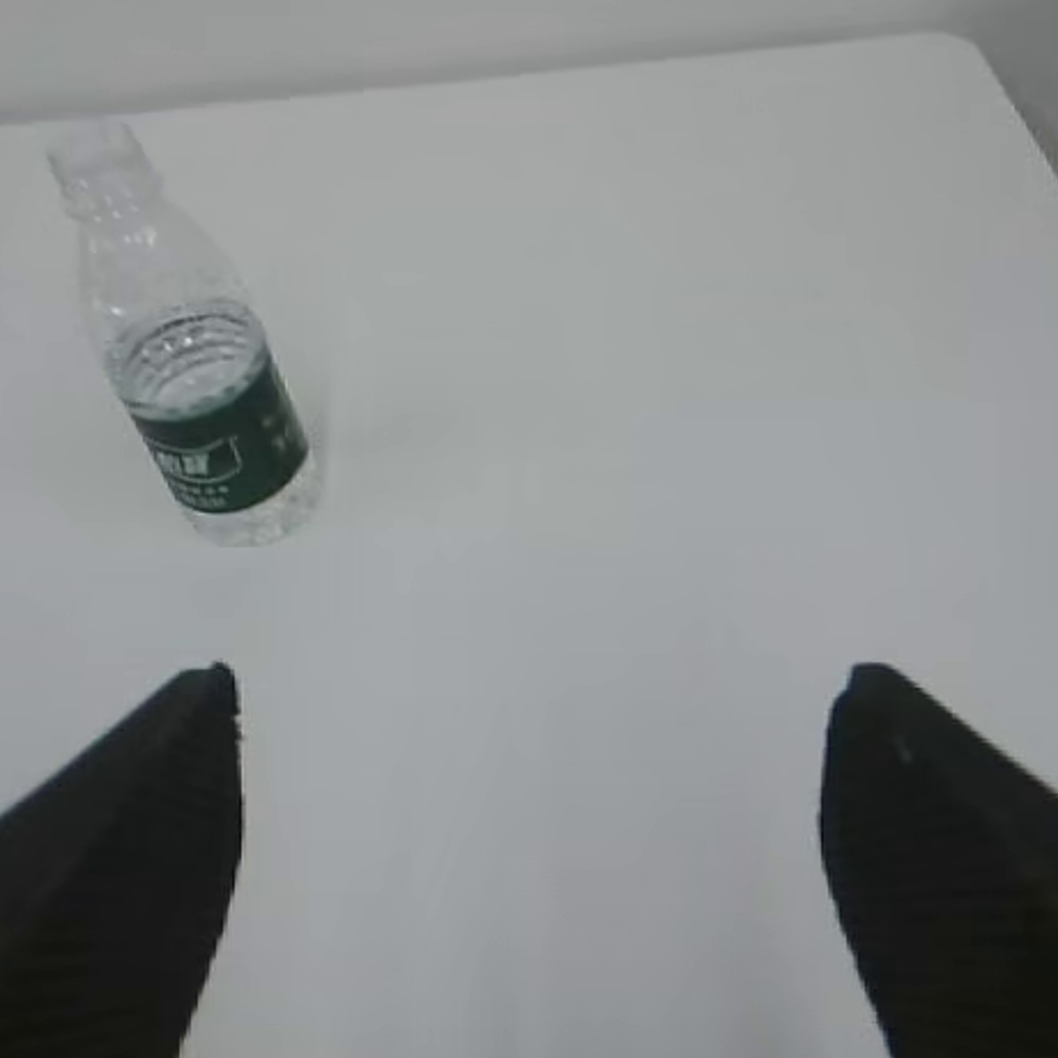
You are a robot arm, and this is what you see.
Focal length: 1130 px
(1) In the real world, how wide is the bottle?
Solution: 5.4 centimeters
